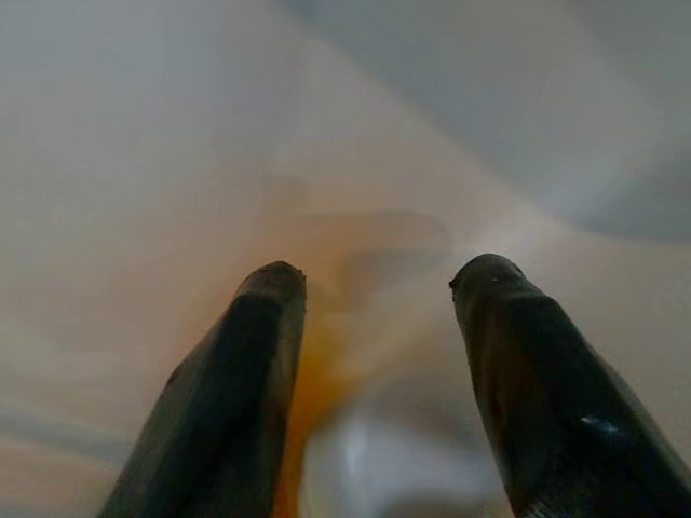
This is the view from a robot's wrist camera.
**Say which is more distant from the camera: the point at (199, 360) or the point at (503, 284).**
The point at (503, 284)

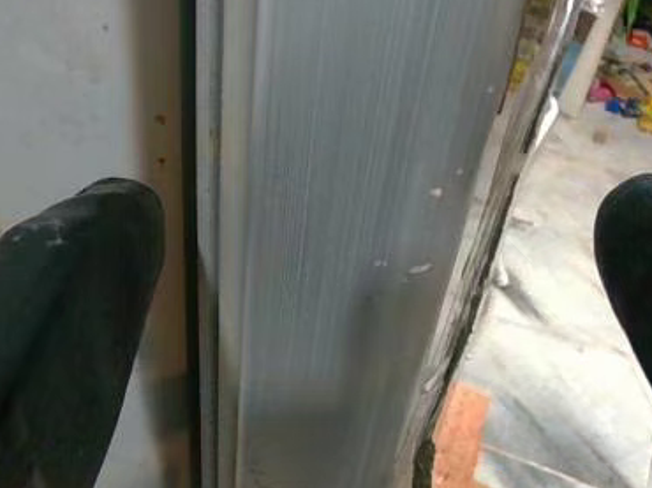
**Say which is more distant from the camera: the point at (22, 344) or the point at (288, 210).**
The point at (288, 210)

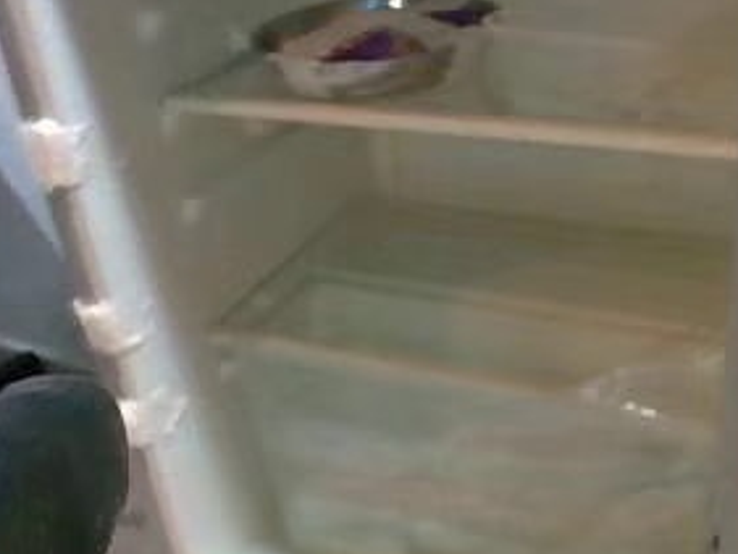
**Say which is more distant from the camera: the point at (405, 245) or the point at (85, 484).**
The point at (405, 245)

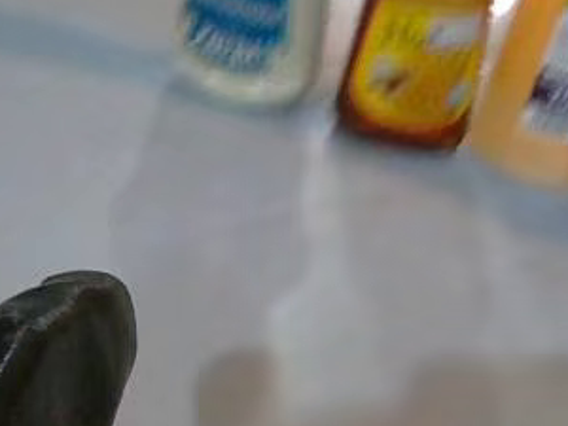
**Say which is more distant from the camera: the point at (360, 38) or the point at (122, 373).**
The point at (360, 38)

